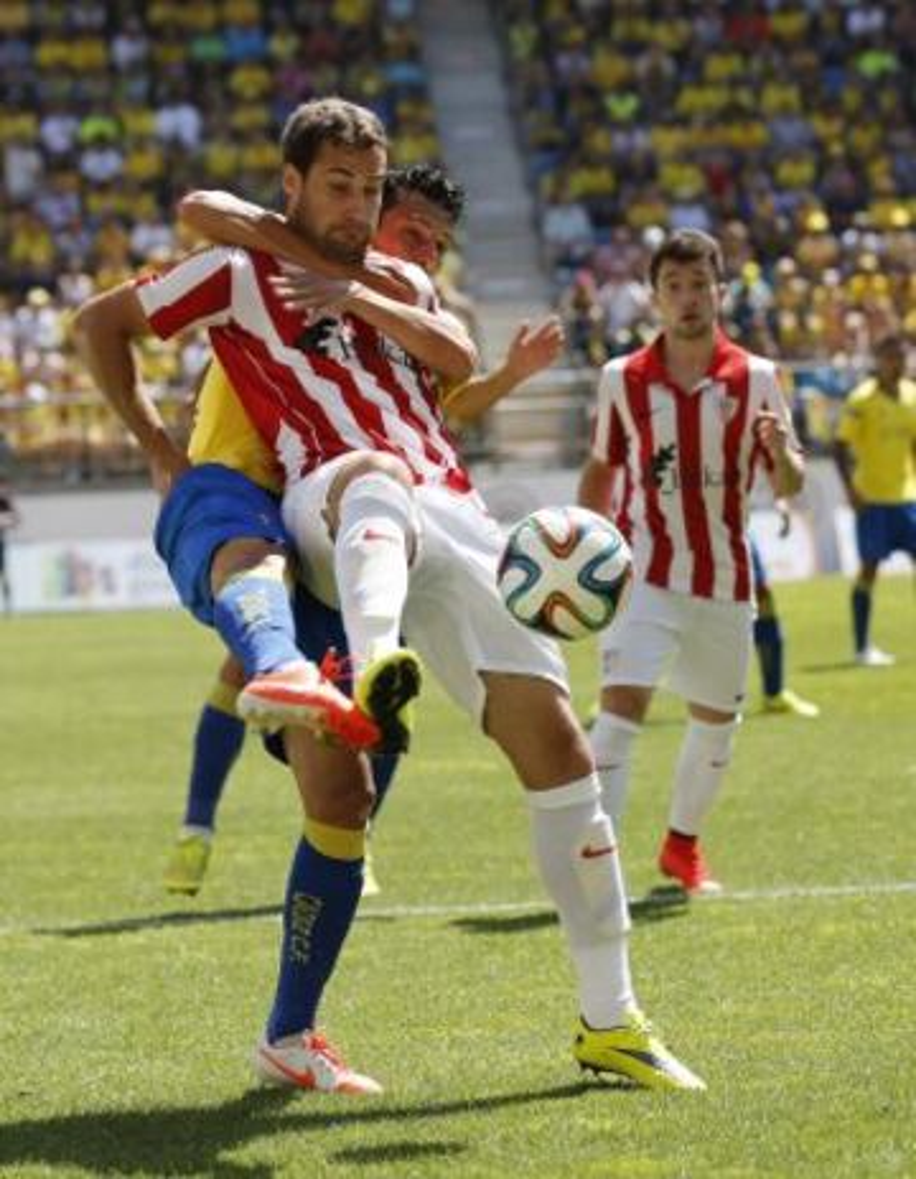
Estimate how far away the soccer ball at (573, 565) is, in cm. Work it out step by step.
Opposite edges: (566, 504), (566, 641)
True size ≈ 28.7 cm
Size in pixels = 641 - 504 = 137 px
Focal length ≈ 5820 px
Depth = focal length × true size / size in pixels = 5820 × 28.7 / 137 = 1219.2 cm
